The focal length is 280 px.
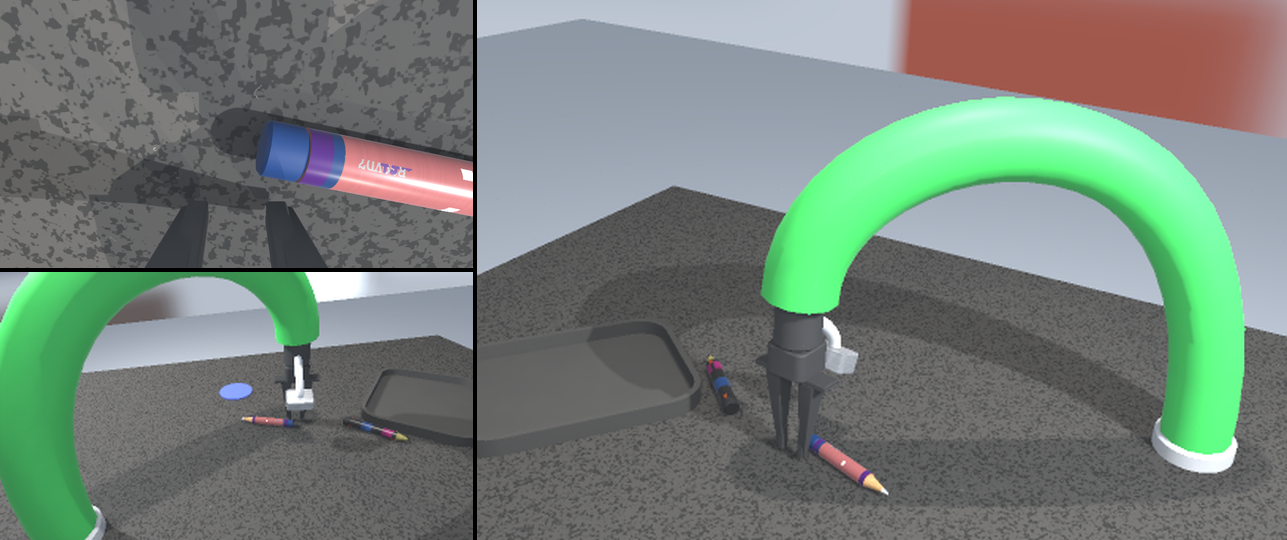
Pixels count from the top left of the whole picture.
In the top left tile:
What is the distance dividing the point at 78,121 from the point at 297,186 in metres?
0.073

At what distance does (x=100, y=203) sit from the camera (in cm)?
9.8

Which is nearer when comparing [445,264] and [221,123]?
[221,123]

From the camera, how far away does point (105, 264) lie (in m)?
0.110

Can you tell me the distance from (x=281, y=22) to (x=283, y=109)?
24 millimetres

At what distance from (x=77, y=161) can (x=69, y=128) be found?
0.47 inches

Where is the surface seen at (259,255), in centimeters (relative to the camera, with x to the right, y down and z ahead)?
(0.9, 4.7, 10.7)

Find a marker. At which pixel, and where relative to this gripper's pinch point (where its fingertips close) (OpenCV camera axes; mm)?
(364,167), offset (34, -17, -18)

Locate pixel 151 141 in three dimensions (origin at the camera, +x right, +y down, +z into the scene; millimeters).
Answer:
(-27, 3, 88)

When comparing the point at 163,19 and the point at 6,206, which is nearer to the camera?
the point at 163,19

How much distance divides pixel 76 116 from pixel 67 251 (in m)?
0.058

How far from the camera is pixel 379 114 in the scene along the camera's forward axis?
8.3cm

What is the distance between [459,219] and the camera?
9.9 cm

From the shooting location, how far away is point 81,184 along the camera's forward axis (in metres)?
0.095

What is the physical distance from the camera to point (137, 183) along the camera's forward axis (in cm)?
9.4

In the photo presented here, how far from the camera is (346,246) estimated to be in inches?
4.11

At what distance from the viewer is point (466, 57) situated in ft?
0.250
